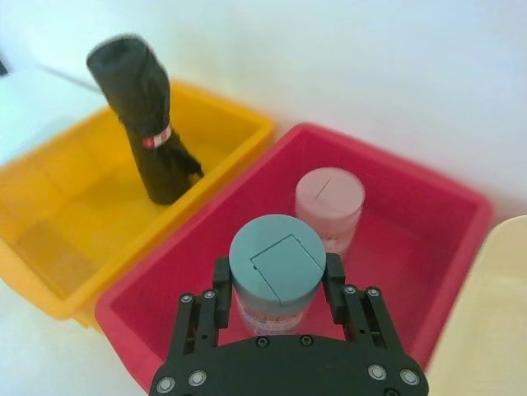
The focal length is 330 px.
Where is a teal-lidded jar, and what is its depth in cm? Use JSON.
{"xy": [277, 264], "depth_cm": 15.6}
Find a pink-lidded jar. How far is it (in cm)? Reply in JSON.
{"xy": [329, 207], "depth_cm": 23.0}
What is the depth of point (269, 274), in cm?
15.4
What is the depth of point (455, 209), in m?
0.255
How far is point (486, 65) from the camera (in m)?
0.211
